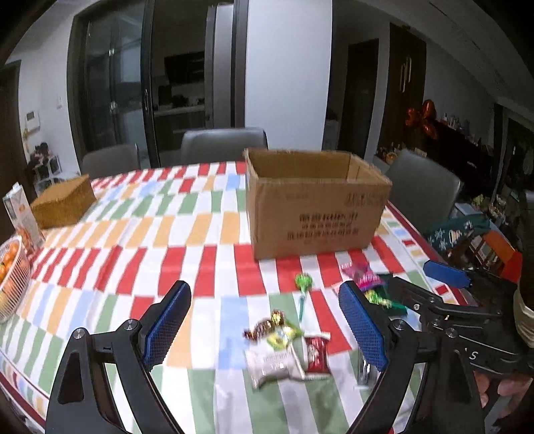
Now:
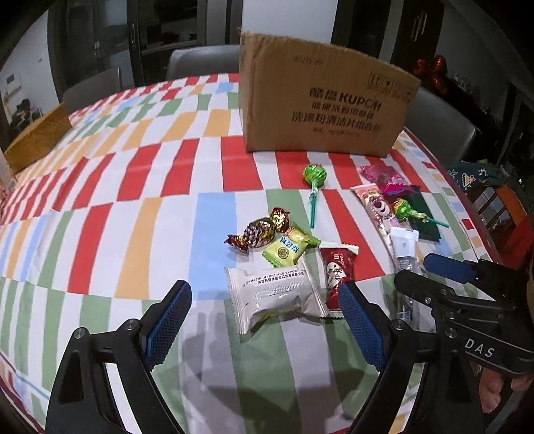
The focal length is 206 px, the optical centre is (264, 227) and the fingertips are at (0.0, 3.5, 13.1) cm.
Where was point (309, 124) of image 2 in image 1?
[300, 239]
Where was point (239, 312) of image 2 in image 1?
[252, 376]
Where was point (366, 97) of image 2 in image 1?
[345, 211]
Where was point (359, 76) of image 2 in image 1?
[338, 198]
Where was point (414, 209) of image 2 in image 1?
[381, 297]
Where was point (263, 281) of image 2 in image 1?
[266, 358]
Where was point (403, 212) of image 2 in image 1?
[371, 302]
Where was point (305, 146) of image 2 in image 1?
[299, 252]
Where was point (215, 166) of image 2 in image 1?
[231, 273]
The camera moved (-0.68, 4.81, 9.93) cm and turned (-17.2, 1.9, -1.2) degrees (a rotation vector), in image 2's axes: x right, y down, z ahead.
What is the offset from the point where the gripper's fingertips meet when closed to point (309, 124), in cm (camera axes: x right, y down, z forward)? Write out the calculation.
Match in image 1: (300, 239)
Lens distortion: too large to triangulate
Depth by eye ≈ 22.5 cm
Right of the camera ≈ 5.5 cm
Down from the camera ≈ -12.6 cm
From the fingertips = (right, down, depth) - fingertips = (5.5, -12.6, 22.5) - (0.0, 3.5, 13.1) = (5.5, -16.1, 9.4) cm
Between the fingers? no
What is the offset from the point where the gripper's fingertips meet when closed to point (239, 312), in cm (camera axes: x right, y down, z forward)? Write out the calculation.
Match in image 1: (252, 376)
Lens distortion: too large to triangulate
Depth by eye ≈ 12.9 cm
Right of the camera ≈ -1.7 cm
Down from the camera ≈ 5.7 cm
From the fingertips = (right, down, depth) - fingertips = (-1.7, 5.7, 12.9) - (0.0, 3.5, 13.1) = (-1.7, 2.2, -0.2) cm
Between the fingers? no
